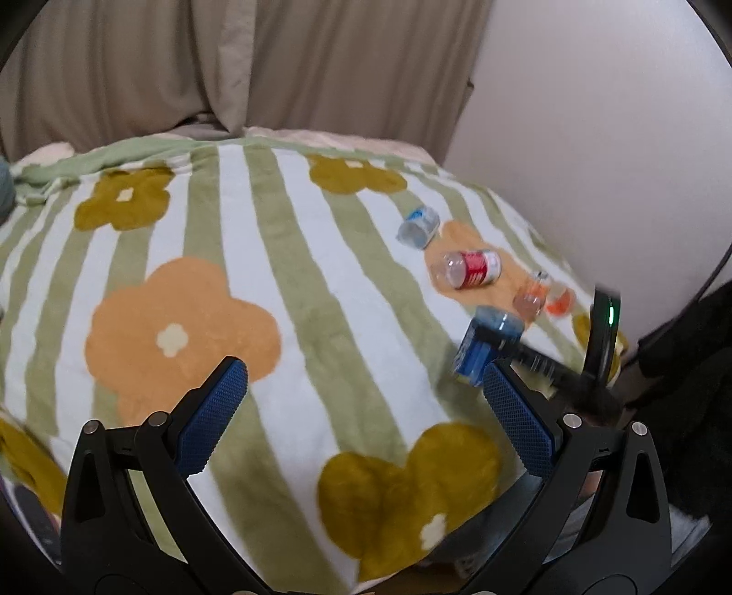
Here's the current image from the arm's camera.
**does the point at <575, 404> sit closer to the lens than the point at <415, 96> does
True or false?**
True.

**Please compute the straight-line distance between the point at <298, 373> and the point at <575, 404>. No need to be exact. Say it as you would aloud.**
Twenty-seven centimetres.

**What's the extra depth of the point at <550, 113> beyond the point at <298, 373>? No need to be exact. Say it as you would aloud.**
Thirty-nine centimetres.

